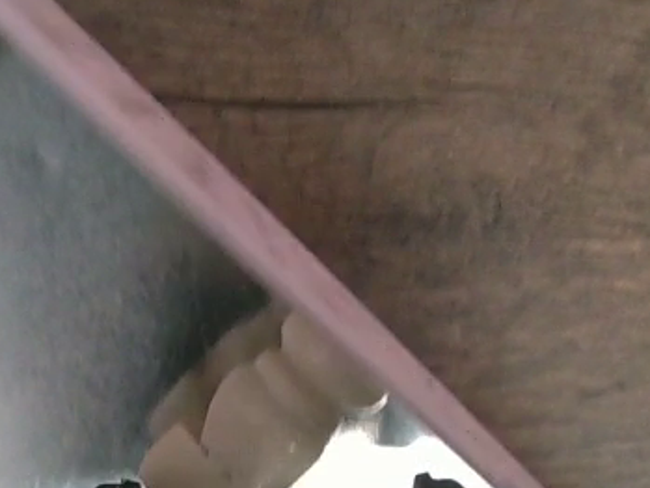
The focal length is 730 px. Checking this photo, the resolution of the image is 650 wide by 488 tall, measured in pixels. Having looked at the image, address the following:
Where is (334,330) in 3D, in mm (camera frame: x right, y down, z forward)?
(1, 11, 95)

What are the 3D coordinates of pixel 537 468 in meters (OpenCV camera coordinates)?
(0.034, 0.036, 0.119)

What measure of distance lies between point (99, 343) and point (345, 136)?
0.046 metres

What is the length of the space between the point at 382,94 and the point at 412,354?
39mm

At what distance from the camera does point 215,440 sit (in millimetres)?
92

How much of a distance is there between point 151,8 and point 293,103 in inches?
0.91

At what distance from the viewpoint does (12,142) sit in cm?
9.8

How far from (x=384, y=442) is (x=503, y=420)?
0.064 ft

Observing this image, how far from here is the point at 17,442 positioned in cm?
10.4

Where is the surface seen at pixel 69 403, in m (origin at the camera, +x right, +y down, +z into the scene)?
(-0.038, 0.023, 0.105)

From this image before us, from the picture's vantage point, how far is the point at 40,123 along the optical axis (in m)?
0.098

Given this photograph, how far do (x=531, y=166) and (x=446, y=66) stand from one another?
20mm

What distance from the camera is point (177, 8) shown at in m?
0.099

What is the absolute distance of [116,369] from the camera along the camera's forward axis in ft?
0.345

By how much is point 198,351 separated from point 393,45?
0.052m

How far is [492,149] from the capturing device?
0.357ft

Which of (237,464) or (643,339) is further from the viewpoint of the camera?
(643,339)

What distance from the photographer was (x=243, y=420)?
0.301 feet

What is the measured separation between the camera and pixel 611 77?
0.110 m

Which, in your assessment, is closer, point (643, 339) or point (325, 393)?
point (325, 393)
